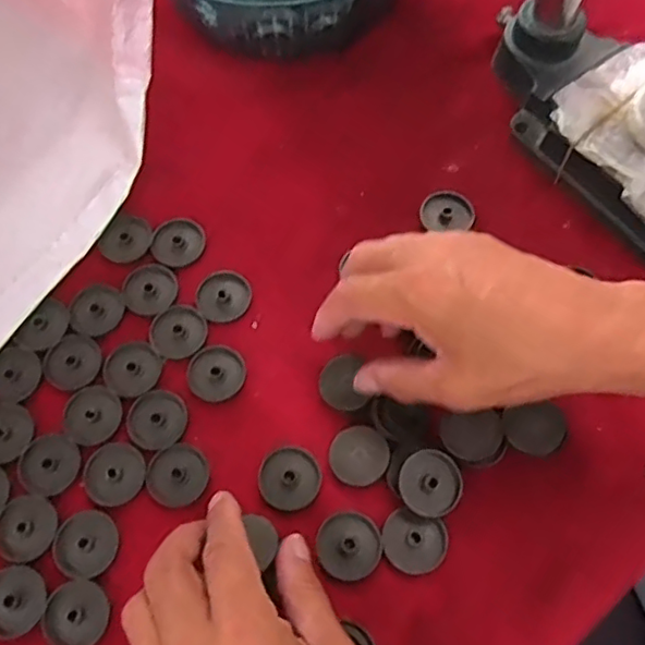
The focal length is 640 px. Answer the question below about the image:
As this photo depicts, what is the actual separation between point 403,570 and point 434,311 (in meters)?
0.141

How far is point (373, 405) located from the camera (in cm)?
35.6

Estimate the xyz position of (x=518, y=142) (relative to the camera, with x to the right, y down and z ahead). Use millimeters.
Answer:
(131, -121, 430)

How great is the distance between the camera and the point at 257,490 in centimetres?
34.4

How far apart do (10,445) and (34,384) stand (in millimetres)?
36

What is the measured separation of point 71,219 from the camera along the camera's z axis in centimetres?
41.1

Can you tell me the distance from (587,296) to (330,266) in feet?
0.545

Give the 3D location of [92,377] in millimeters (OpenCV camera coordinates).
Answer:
(-133, 32, 371)

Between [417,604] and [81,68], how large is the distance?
0.404 metres

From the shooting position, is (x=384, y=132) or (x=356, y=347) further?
(x=384, y=132)

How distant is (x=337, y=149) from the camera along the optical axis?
43.6 centimetres

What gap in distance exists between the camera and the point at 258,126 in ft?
1.444

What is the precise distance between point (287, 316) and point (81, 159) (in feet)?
0.586

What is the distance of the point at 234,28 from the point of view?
16.84 inches

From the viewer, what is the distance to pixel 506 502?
1.129ft

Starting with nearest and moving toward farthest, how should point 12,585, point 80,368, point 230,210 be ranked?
point 12,585
point 80,368
point 230,210

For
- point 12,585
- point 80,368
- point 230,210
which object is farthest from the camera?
point 230,210

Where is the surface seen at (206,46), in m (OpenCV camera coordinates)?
(-0.084, -0.199, 0.464)

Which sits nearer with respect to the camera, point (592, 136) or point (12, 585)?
point (12, 585)

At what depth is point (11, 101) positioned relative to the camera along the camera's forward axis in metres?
0.449

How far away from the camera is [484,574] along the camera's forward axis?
13.02 inches

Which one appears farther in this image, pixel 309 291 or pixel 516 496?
pixel 309 291

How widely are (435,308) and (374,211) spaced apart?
154mm
